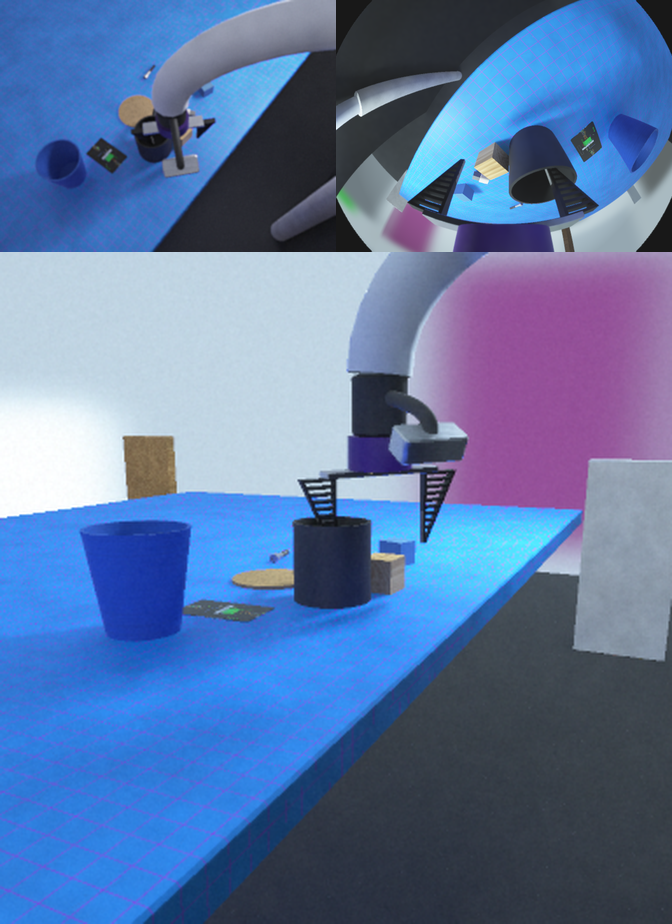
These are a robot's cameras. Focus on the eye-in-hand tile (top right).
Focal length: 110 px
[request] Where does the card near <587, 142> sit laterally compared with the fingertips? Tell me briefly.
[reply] Probably 15.6 centimetres to the right.
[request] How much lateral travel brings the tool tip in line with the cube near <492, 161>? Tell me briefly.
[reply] 1.6 centimetres to the left.
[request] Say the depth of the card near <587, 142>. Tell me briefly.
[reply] That's 17.2 centimetres.
